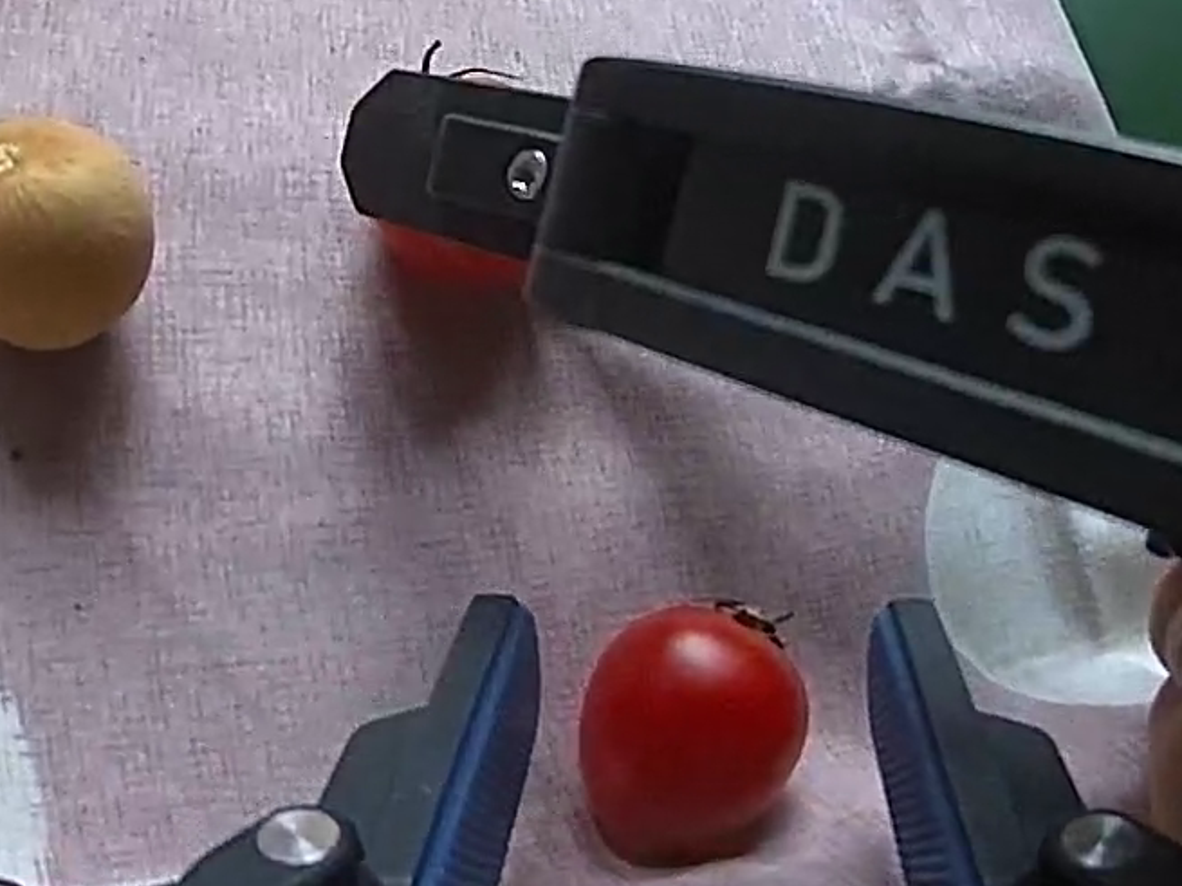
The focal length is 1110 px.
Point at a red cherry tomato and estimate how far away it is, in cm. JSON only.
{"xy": [693, 715], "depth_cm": 12.2}
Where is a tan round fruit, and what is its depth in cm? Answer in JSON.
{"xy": [42, 203], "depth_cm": 10.2}
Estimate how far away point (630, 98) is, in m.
0.07
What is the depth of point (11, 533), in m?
0.11
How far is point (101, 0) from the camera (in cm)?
13.6
